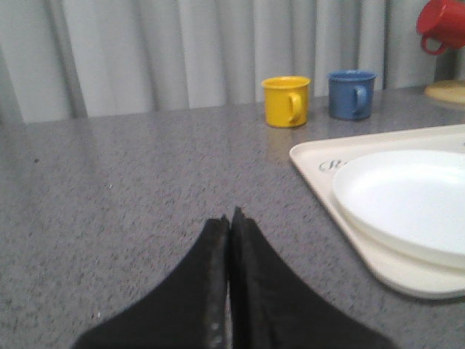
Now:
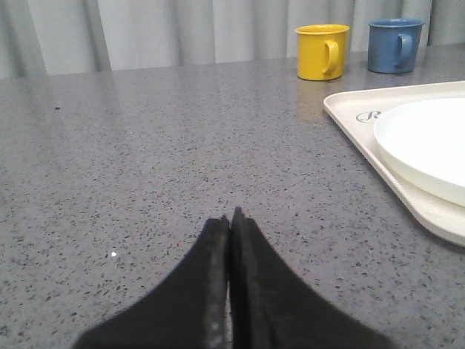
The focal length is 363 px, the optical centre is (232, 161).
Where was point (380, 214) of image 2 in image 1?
[340, 265]
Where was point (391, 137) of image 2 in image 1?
[349, 188]
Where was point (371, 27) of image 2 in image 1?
[330, 79]
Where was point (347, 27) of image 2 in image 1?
[309, 80]
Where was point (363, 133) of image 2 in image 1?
[325, 184]
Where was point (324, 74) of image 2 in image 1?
[290, 122]
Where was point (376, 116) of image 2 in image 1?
[337, 165]
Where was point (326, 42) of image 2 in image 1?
[290, 95]
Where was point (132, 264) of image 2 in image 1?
hidden
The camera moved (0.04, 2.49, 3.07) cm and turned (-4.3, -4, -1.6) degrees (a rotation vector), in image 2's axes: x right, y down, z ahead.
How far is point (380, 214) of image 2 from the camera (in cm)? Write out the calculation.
Same point in image 1: (340, 265)
Lens distortion: small
With the camera's turn undone = (340, 265) rotated by (4.3, 4, 1.6) degrees = (363, 241)
Parallax in y = 241 - 214 = 27 px
Pixels from centre = 241 - 161 = 80 px
Depth = (focal length * move down - pixels from centre * move ahead) / parallax = (363 * 2.49 - 80 * 3.07) / 27 = (903.87 - 245.6) / 27 = 658.27 / 27 = 24.4 cm
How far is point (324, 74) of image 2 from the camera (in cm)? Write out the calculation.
Same point in image 1: (290, 122)
Lens distortion: small
With the camera's turn undone = (290, 122) rotated by (4.3, 4, 1.6) degrees = (319, 95)
Parallax in y = 95 - 74 = 21 px
Pixels from centre = 95 - 161 = -66 px
Depth = (focal length * move down - pixels from centre * move ahead) / parallax = (363 * 2.49 - (-66) * 3.07) / 21 = (903.87 - (-202.62)) / 21 = 1106.49 / 21 = 52.7 cm
